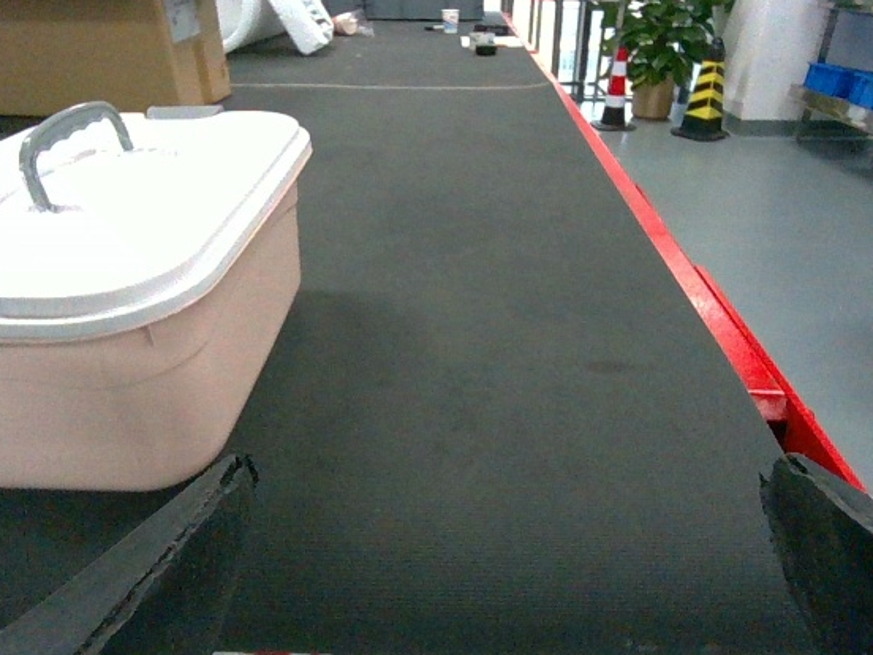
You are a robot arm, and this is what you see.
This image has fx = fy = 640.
- how far is the box at [106, 394] away from the gripper tips
Round it.
- 28 cm
